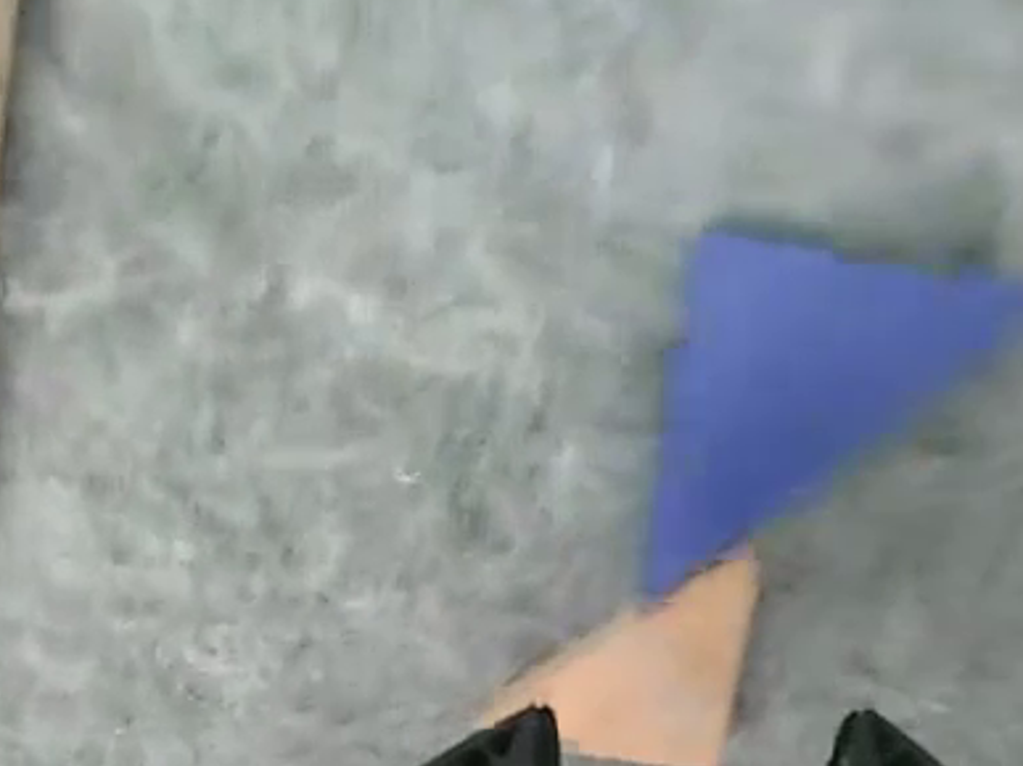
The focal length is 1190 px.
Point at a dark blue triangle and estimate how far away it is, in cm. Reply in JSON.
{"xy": [796, 371], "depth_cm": 15.4}
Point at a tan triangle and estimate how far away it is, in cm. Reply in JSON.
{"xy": [651, 685], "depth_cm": 16.3}
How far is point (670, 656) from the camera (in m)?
0.162
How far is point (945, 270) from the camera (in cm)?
16.1
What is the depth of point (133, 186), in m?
0.152
